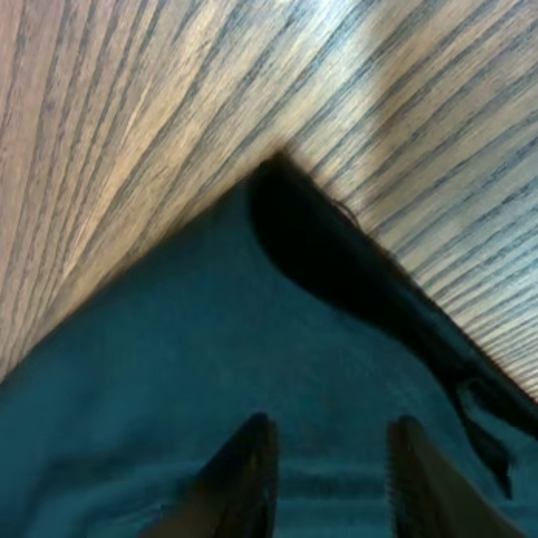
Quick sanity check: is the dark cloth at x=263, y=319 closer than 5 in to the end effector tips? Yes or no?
Yes.
